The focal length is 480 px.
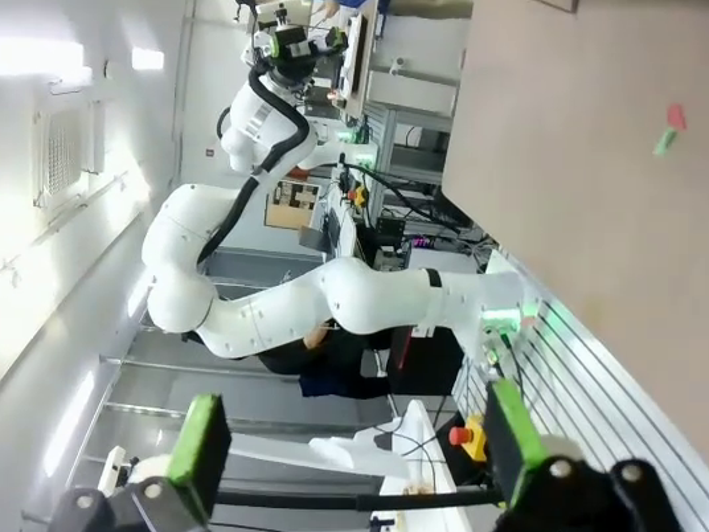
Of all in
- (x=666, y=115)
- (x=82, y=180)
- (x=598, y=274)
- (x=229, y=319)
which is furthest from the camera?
(x=82, y=180)

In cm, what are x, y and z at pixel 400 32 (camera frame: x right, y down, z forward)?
(33.4, -163.1, 304.3)

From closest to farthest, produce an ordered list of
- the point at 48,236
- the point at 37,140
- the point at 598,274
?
the point at 598,274 → the point at 37,140 → the point at 48,236

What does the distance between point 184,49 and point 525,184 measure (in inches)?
195.12

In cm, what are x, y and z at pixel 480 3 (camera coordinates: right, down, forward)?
(26.5, -53.8, 85.1)

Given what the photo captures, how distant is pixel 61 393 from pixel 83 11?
258.1 centimetres

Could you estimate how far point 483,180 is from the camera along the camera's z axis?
0.84 meters

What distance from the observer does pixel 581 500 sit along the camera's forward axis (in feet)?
0.29

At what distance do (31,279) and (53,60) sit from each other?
4.183 ft

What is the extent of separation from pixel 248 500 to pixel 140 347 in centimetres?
376.0

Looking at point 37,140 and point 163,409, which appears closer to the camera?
point 37,140

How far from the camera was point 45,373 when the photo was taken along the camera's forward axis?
257.6 cm

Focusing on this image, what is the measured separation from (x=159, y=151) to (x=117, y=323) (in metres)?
1.83

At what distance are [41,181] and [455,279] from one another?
243.7 cm

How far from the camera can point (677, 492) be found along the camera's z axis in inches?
18.08

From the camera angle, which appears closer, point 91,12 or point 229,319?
point 229,319

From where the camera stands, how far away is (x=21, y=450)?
2.20m

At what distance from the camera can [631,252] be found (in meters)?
0.46

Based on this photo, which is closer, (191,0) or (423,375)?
(423,375)

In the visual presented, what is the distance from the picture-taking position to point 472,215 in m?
0.88

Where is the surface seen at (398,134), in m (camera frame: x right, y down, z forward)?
(0.238, -0.695, 2.440)

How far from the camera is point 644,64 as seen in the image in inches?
16.70

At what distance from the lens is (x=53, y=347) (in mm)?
2685
